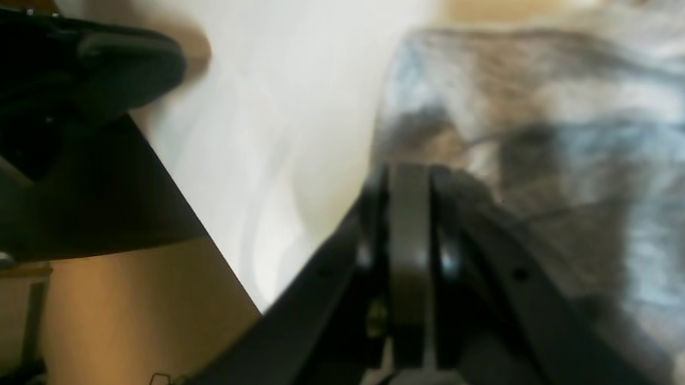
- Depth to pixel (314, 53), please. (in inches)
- Roughly 8.8 in from the viewpoint.
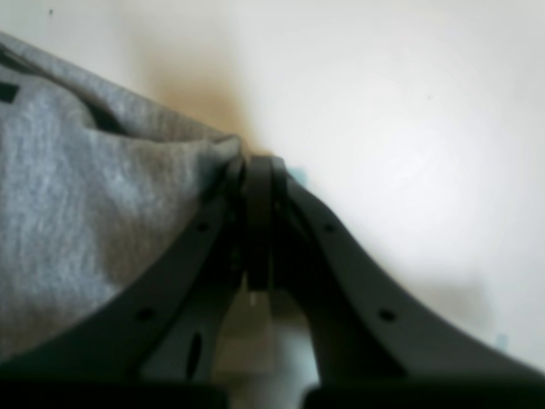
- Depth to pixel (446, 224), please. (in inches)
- Roughly 4.3 in from the viewpoint.
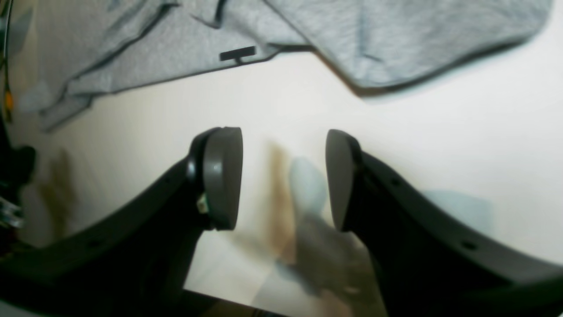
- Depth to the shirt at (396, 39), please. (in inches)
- Roughly 5.2 in from the viewpoint.
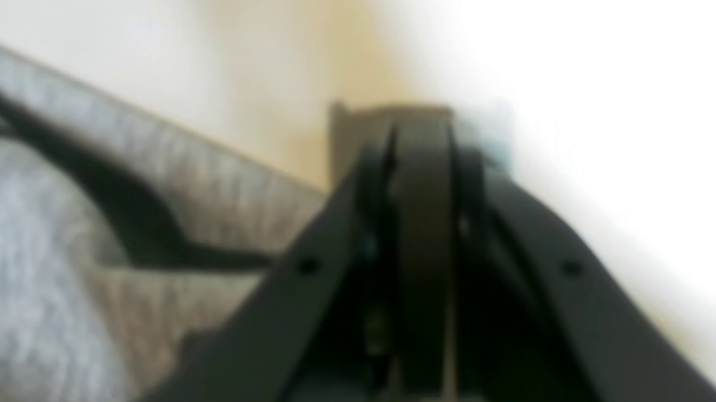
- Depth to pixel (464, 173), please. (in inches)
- Roughly 3.8 in from the viewpoint.
